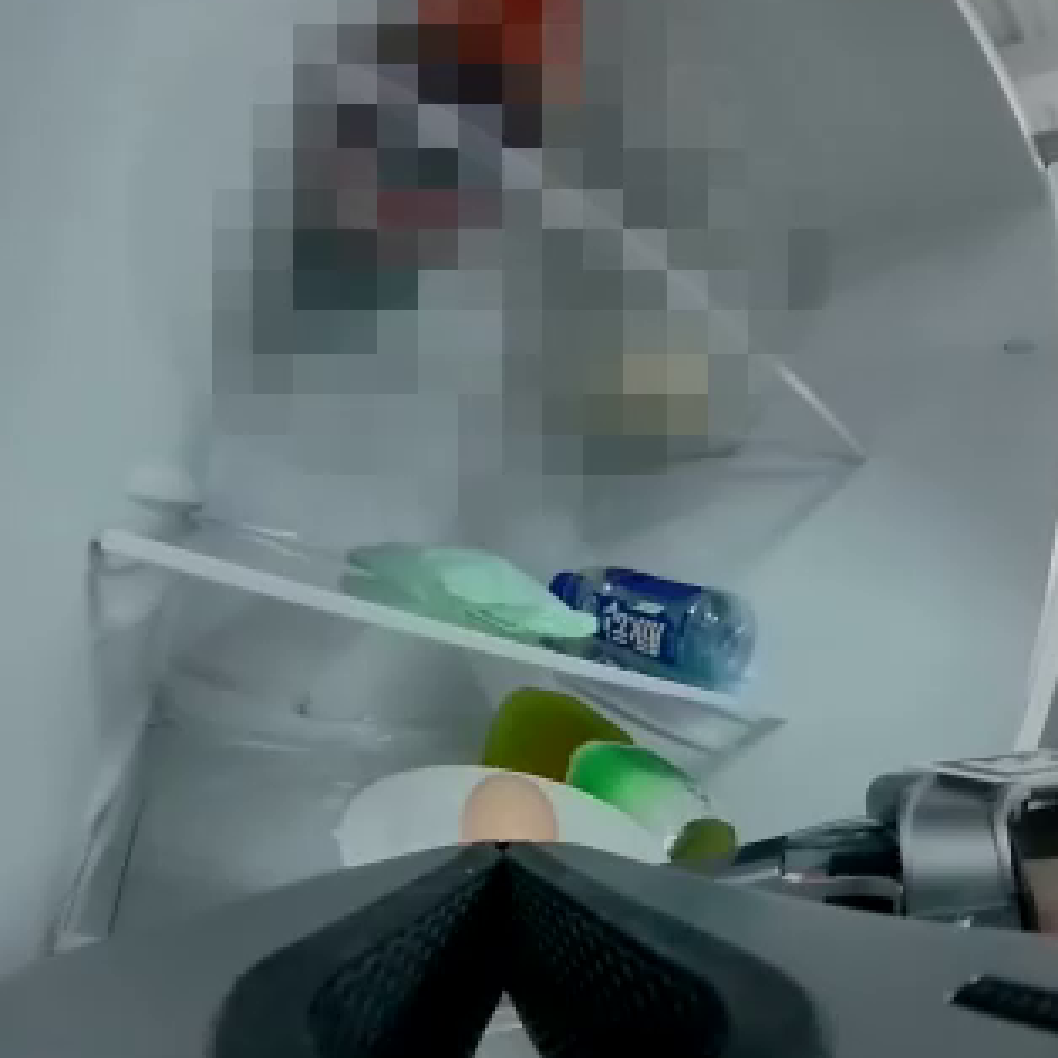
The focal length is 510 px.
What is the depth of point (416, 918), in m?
0.075
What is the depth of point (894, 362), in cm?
31.0
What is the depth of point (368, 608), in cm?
18.2
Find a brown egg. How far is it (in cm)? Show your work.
Position in the image: (507, 810)
Opposite edges: (463, 808), (550, 808)
Size in pixels = 550 - 463 = 87 px
Real size ~ 3.9 cm
Distance = focal length * real size / size in pixels = 510 * 3.9 / 87 = 22.9 cm
